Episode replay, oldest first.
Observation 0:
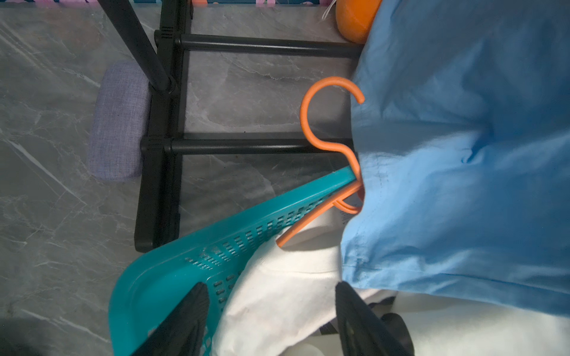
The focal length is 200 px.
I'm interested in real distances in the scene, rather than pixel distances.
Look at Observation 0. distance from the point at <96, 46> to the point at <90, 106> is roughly 4.0 in
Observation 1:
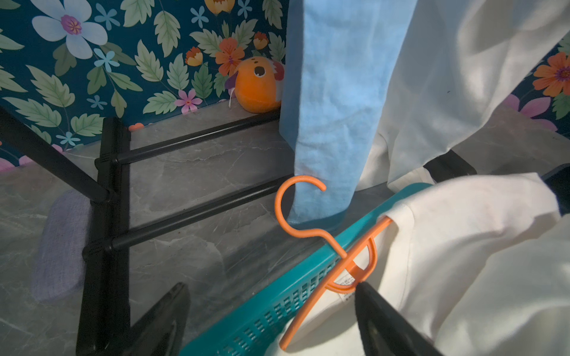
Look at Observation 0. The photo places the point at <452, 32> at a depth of 7.7 in.
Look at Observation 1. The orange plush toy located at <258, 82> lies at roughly 15.2 in from the camera.
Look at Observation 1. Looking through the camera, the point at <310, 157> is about 6.8 in away.
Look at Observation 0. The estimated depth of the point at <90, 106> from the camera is 11.1 in.
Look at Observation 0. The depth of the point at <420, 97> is 8.3 in.
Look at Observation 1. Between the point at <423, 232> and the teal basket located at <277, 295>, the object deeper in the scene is the point at <423, 232>.
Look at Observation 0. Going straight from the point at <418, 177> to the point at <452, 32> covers 5.7 in.
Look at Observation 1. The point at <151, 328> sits 2.9 in from the camera.
